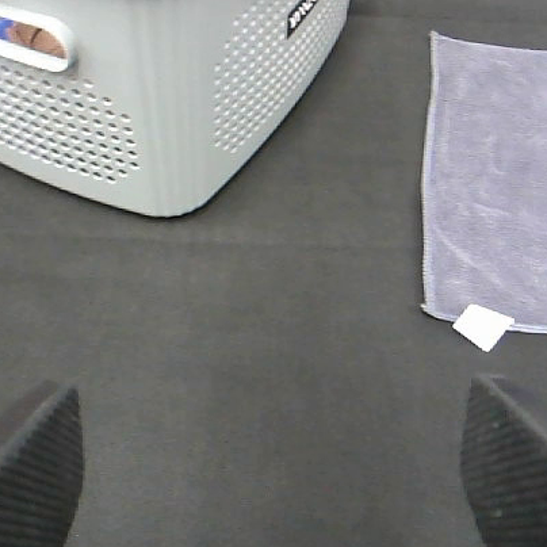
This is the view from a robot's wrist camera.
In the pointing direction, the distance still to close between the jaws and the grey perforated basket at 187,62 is 0.296 m.
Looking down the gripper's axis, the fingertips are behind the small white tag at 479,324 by 0.290 m.
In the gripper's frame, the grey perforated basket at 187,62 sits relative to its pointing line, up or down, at 0.037 m up.
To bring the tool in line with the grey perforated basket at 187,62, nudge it left.
